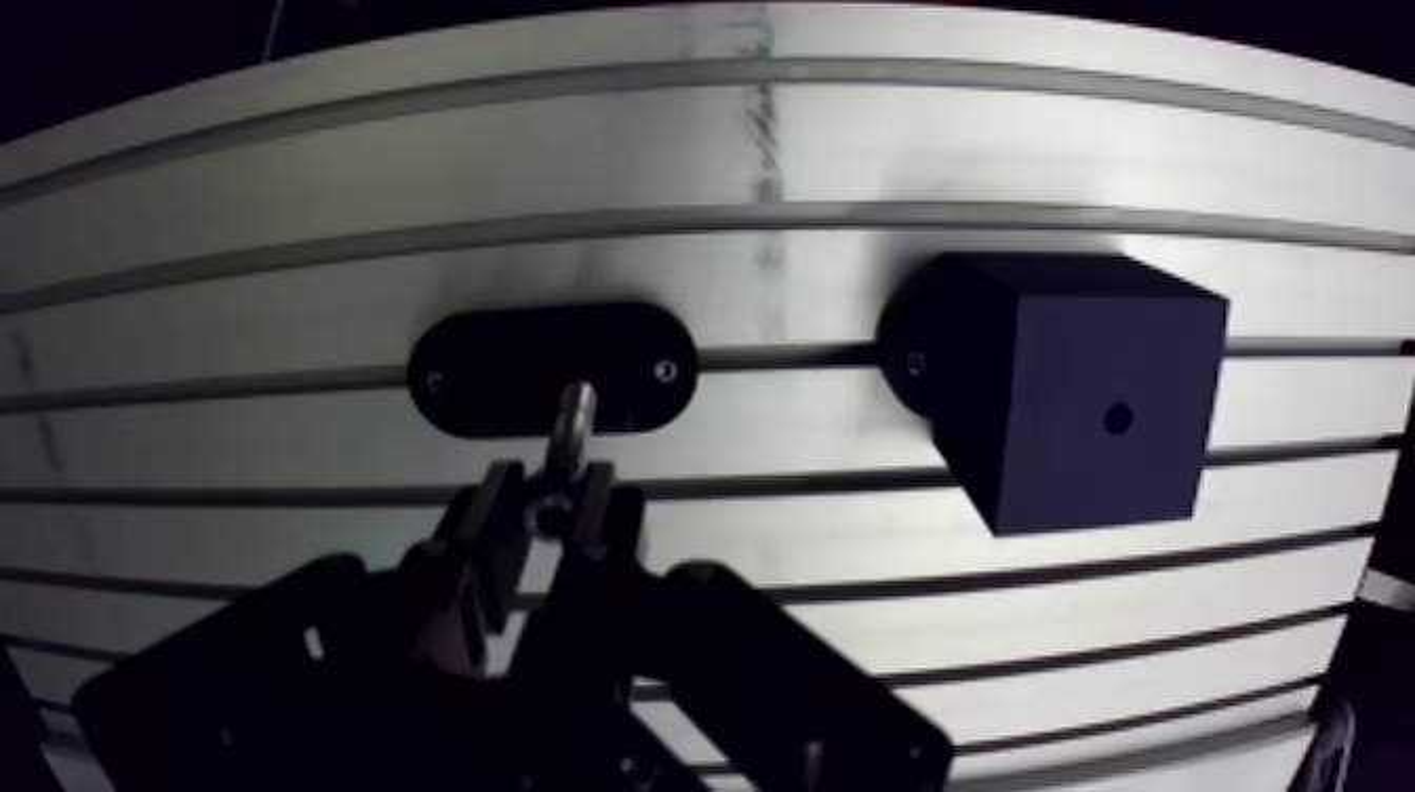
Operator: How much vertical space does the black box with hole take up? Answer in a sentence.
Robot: The black box with hole rises 71 mm from the tabletop.
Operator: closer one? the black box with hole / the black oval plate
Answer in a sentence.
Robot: Checking the black box with hole against the black oval plate, the one with less depth is the black box with hole.
